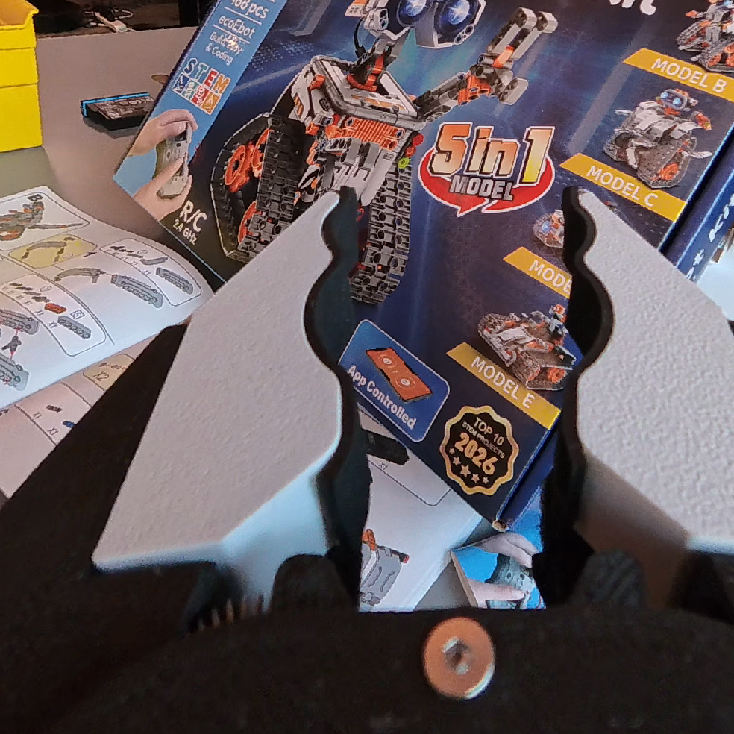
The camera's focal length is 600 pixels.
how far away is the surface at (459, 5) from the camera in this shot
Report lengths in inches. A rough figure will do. Roughly 10 inches.
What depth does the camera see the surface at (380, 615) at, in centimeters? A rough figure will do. Roughly 6 centimeters.
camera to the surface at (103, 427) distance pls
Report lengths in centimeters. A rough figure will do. Roughly 9 centimeters.
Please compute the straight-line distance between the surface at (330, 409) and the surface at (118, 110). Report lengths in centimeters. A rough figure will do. Roughly 53 centimeters.
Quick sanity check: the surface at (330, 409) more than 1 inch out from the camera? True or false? True.
